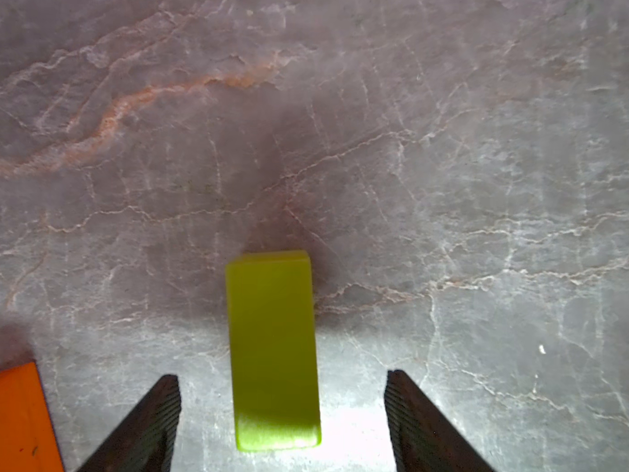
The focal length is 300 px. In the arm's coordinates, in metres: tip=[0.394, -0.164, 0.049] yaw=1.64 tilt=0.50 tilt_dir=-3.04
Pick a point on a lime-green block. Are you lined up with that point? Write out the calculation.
Lime-green block: at (272, 349)
Spot straight below the gripper: (283, 368)
Offset right in the image ≈ -0.005 m
Offset up in the image ≈ 0.006 m
Image right, in the arm's axes = (cos(yaw), sin(yaw)) = (cos(1.64), sin(1.64)) = (-0.069, 0.998)
Image up, in the arm's axes = (-sin(yaw), cos(yaw)) = (-0.998, -0.069)
Move = offset right · image right + offset up · image up = -0.005 · (-0.069, 0.998) + 0.006 · (-0.998, -0.069) = (-0.006, -0.005) m
New position = tip + move = (0.394, -0.164) + (-0.006, -0.005) = (0.388, -0.169) m
Length of the move = √((-0.006)² + (-0.005)²) = 0.008 m
Lined up (within 0.02 m)? 0.008 < 0.02, so yes
